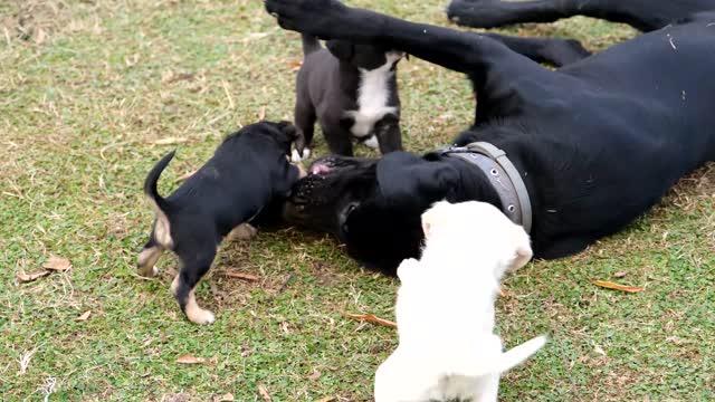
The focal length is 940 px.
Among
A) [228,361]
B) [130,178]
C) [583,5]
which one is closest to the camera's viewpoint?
[228,361]

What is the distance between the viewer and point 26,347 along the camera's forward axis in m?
3.27

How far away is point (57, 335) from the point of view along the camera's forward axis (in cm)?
332

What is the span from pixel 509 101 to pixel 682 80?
757mm

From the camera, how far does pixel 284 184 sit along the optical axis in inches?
144

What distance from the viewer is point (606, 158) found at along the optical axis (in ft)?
12.0

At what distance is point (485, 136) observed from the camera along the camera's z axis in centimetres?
375

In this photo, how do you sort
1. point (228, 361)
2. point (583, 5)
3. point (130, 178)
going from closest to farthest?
point (228, 361) < point (130, 178) < point (583, 5)

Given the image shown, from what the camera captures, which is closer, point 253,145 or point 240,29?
point 253,145

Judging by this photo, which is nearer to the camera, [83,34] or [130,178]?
[130,178]

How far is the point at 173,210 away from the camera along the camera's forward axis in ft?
10.7

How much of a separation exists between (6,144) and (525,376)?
2.66 m

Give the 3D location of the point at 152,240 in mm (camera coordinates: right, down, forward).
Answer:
(-747, 145, 3408)

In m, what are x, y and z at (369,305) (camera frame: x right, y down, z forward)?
(0.04, 0.39, 3.45)

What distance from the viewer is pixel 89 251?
3701mm

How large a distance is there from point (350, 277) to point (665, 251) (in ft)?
4.05

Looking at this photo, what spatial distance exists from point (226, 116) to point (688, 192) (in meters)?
2.14

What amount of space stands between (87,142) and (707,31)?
113 inches

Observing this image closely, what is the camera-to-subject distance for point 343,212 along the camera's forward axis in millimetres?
3576

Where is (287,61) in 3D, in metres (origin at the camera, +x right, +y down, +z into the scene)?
(-0.37, -0.73, 4.90)

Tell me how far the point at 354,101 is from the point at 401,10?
149cm

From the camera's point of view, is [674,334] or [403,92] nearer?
[674,334]

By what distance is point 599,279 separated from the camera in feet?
11.6
